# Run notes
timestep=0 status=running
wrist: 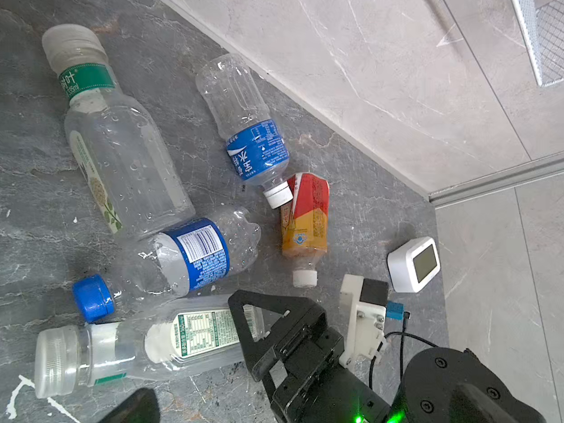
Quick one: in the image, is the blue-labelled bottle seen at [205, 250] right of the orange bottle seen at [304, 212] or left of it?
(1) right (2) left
(2) left
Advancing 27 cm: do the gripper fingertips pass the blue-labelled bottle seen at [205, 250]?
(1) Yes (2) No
(1) Yes
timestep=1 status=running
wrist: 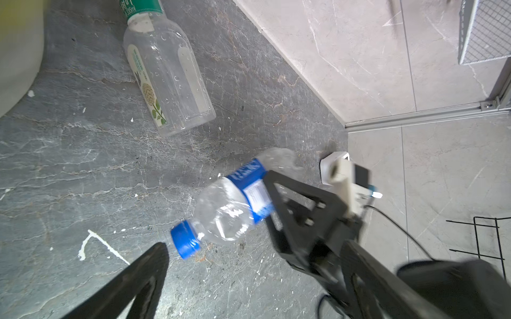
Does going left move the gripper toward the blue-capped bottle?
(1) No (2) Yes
(2) Yes
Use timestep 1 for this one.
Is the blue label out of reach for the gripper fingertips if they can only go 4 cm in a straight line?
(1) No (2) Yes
(2) Yes
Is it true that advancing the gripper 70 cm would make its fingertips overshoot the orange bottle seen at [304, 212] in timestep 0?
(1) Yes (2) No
(1) Yes
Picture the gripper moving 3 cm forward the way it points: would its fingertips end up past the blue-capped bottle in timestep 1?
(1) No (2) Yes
(1) No
